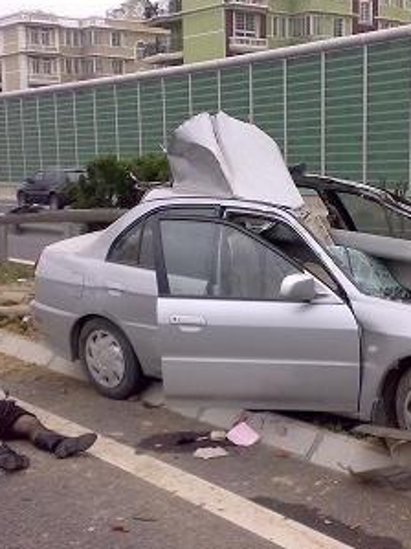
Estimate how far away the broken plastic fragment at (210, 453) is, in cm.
503.9
